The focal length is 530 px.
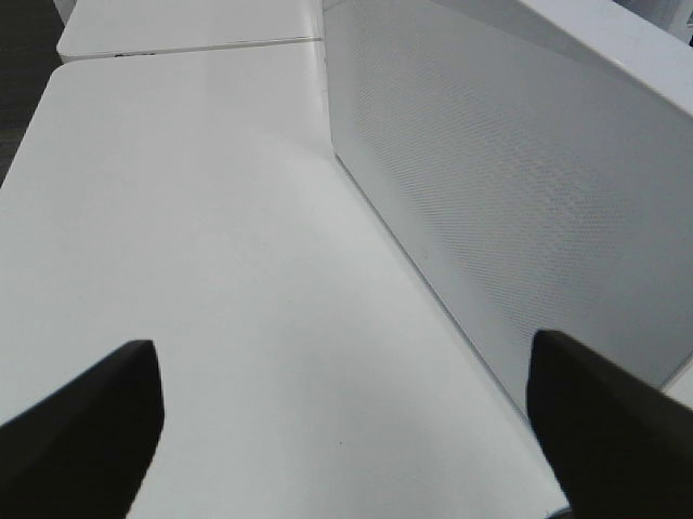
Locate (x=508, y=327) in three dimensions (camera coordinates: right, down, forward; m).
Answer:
(0.101, 0.056, 0.331)

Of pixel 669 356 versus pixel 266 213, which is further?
pixel 266 213

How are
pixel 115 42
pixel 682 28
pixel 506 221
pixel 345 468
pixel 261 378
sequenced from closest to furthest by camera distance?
pixel 506 221 < pixel 345 468 < pixel 261 378 < pixel 682 28 < pixel 115 42

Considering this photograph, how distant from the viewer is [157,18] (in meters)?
0.72

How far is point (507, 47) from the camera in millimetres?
239

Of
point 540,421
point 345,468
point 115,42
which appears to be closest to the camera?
point 540,421

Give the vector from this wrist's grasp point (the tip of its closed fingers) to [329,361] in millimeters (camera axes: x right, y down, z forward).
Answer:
(-11, 60, 269)

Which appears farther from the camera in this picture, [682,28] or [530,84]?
[682,28]

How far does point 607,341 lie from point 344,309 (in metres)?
0.21

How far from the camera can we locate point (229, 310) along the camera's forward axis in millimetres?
422

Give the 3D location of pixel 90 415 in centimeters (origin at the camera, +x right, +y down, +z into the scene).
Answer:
(-4.2, 3.0, 9.0)

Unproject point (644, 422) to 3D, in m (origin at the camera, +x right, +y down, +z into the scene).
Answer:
(0.045, 0.028, 0.081)

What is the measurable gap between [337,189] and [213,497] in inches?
10.81

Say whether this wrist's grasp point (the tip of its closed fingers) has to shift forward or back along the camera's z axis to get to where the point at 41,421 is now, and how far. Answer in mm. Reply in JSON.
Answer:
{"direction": "back", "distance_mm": 37}

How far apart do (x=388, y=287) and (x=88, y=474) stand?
0.35 m

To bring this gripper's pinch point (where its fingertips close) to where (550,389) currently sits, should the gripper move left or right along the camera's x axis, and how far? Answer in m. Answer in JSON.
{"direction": "right", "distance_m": 0.042}

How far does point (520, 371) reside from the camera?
1.113 ft

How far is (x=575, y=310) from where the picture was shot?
0.861 feet

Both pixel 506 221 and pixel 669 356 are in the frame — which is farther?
pixel 506 221

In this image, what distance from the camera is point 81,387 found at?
0.09 metres

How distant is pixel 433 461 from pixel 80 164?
0.43 m

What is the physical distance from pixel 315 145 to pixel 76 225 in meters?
0.23

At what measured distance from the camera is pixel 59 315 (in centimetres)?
42.6

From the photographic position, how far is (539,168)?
0.814 feet

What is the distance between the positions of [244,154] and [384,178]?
17.6cm

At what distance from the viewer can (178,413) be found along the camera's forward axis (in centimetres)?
37.1

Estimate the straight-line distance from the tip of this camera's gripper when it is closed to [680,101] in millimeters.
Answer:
143
